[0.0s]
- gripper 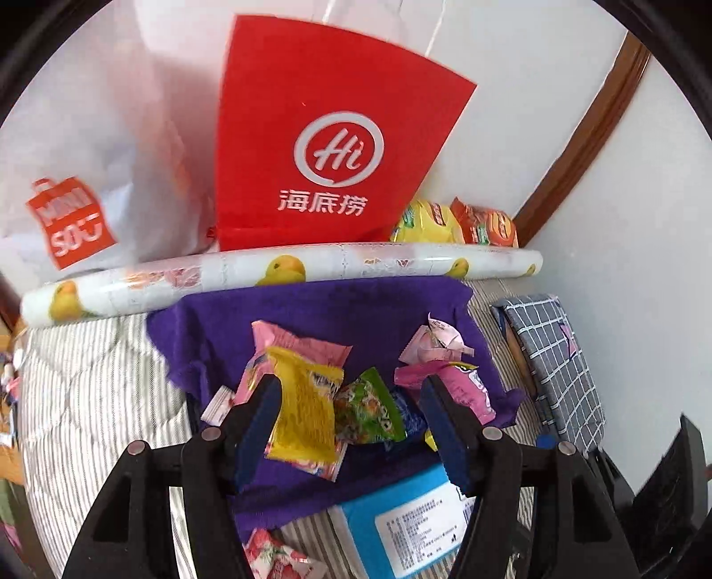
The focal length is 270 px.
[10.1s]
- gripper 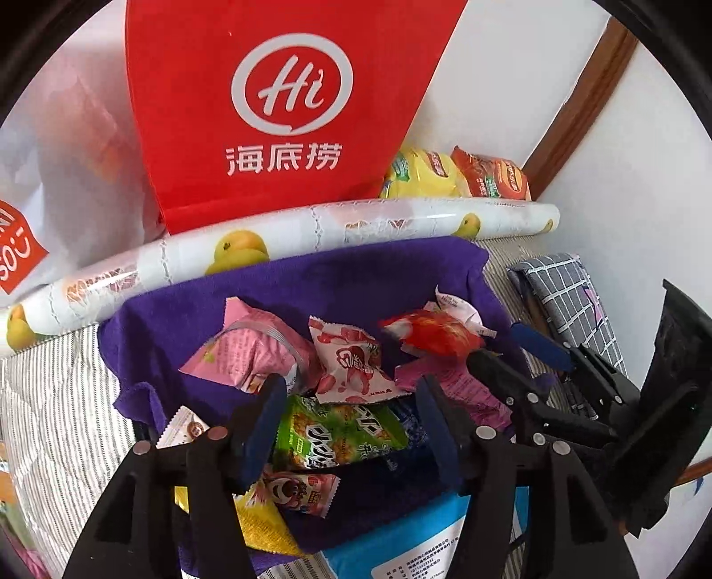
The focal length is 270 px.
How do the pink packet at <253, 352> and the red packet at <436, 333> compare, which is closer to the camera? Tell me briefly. The pink packet, by the look of it.
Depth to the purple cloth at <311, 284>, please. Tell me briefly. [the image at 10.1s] Roughly 9.0 inches from the viewpoint.
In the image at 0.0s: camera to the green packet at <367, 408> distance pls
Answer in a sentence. It's about 8.4 inches away.
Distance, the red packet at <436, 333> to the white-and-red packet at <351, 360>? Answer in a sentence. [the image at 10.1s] I get 2.6 inches.
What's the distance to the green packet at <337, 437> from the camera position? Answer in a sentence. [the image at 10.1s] I'd estimate 6.0 inches.
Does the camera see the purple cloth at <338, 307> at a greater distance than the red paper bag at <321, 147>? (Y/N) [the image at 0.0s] Y
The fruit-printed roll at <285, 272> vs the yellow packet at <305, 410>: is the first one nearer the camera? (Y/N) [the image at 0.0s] N
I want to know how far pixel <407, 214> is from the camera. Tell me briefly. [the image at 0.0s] Approximately 15.2 inches.
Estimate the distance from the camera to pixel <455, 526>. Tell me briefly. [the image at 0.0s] Close to 6.4 inches.
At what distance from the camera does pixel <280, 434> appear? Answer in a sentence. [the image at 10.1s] I'd estimate 6.0 inches.
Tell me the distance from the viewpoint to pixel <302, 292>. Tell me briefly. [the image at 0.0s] Roughly 11.0 inches.
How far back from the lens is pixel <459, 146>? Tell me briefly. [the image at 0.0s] Roughly 15.4 inches from the viewpoint.
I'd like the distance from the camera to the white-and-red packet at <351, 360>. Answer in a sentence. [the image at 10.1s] The white-and-red packet at <351, 360> sits about 7.3 inches away.
